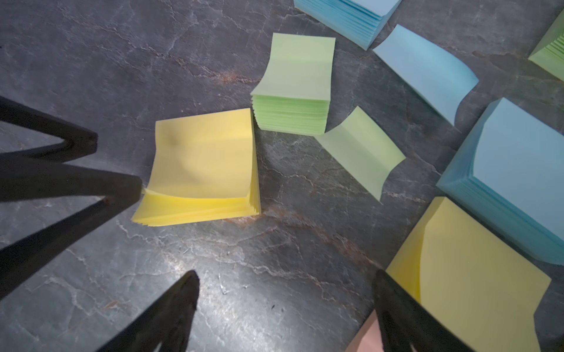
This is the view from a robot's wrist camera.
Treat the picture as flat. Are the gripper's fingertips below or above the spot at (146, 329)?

Above

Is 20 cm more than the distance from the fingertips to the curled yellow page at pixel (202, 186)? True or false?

True

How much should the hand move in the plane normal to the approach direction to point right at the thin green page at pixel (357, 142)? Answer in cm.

5.6 to the right; 3.8 up

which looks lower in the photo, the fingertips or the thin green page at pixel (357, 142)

The fingertips

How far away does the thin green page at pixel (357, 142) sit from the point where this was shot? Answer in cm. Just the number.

15.4

